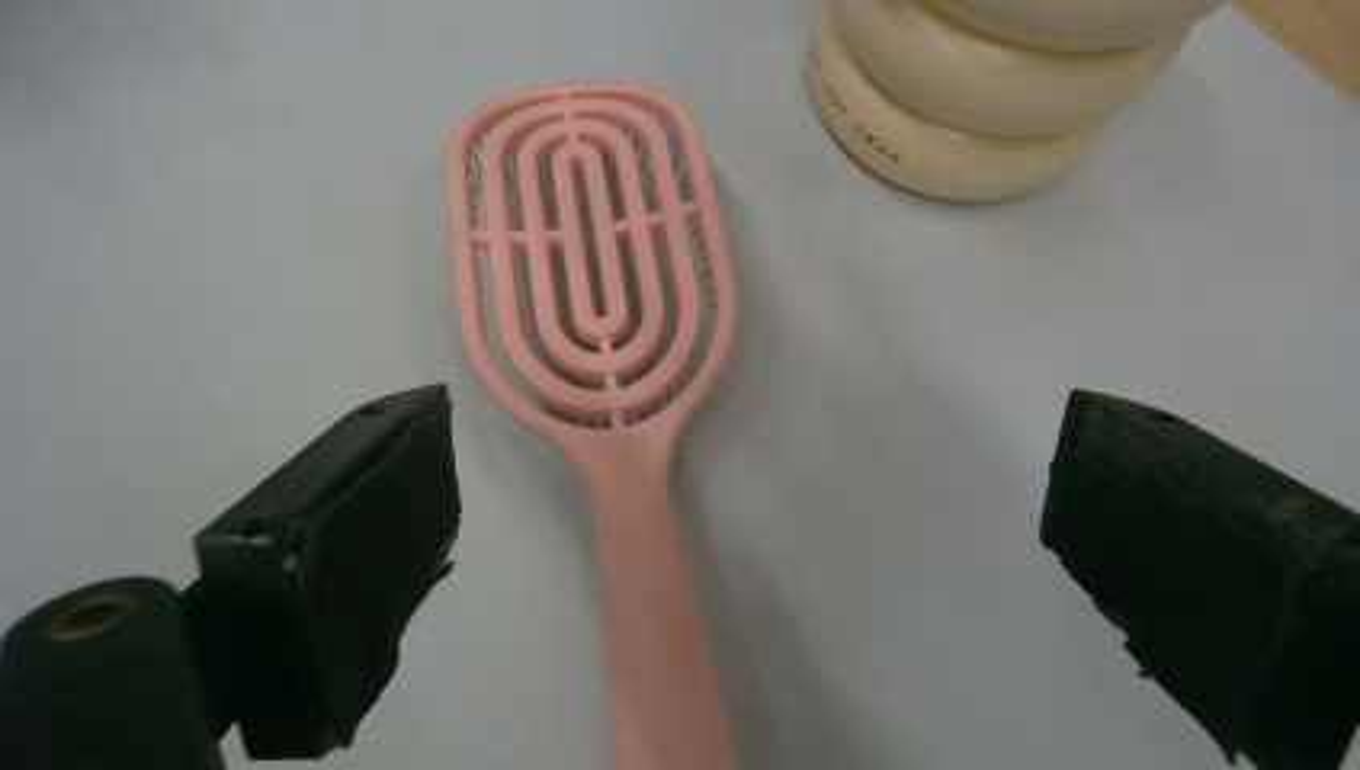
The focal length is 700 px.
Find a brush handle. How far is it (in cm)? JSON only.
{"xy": [671, 736], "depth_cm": 15.3}
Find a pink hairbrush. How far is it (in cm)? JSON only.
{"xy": [591, 267], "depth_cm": 19.1}
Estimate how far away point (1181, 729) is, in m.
0.184
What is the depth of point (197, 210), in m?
0.223
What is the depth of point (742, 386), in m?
0.211
